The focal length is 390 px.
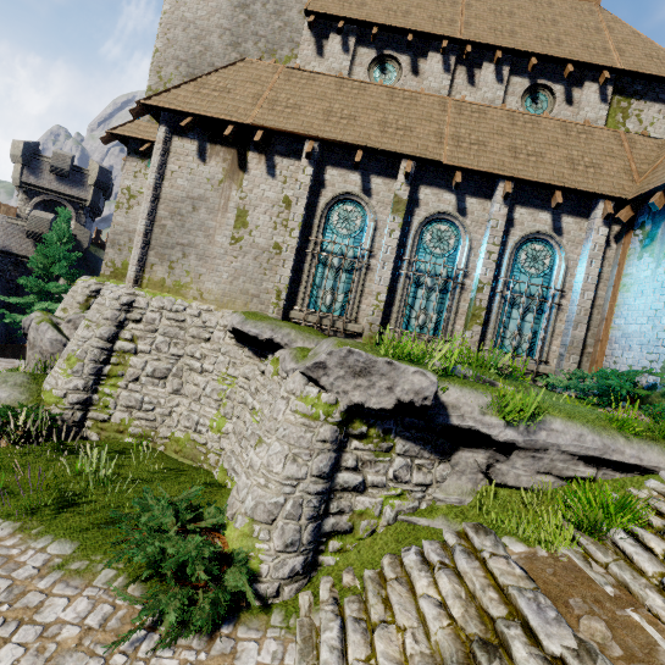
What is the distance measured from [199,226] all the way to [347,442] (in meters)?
8.82

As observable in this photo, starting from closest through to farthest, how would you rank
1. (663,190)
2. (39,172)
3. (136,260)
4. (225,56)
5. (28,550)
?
(28,550) < (663,190) < (136,260) < (225,56) < (39,172)

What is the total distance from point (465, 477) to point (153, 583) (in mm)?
5789

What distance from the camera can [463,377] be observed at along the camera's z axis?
8621 mm

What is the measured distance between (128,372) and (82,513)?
4974mm

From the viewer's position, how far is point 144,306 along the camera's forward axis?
12095 mm

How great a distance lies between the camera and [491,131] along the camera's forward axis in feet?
41.4

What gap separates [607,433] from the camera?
23.4ft

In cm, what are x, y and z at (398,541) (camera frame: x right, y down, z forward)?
(119, 375, 705)

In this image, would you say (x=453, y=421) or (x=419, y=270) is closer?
(x=453, y=421)

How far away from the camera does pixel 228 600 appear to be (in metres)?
5.93

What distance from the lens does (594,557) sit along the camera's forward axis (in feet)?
19.4

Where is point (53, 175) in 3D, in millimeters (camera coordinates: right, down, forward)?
(-23523, -13272, 33148)

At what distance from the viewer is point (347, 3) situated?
15246mm

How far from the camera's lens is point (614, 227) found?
1181 centimetres

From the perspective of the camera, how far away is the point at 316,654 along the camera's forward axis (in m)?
5.33

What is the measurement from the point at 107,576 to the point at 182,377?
6259 mm

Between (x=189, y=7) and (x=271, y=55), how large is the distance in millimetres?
3835

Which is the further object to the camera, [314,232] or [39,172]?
[39,172]

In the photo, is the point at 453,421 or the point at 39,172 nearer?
the point at 453,421

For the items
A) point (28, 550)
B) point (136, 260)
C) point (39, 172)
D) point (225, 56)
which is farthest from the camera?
point (39, 172)

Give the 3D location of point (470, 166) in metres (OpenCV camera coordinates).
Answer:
(4.12, -4.94, 11.49)

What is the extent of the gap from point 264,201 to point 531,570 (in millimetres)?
11366
